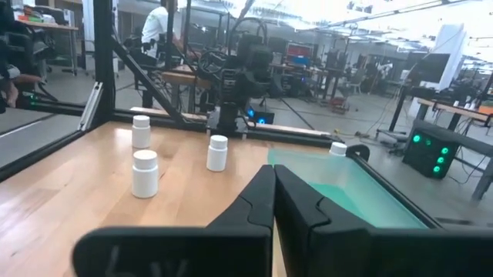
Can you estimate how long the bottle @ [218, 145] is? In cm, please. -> 7.4
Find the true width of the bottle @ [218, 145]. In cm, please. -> 3.7
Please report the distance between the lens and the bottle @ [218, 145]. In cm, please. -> 50.3
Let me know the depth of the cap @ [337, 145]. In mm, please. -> 570
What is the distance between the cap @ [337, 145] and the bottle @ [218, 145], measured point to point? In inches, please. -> 10.7
